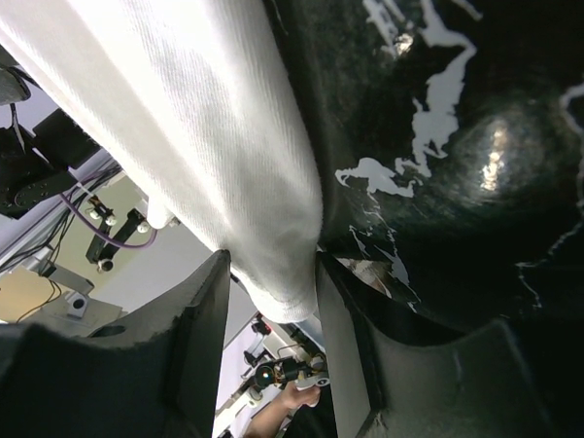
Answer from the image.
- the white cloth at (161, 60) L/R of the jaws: left
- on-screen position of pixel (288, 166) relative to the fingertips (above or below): above
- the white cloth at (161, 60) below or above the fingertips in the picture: above
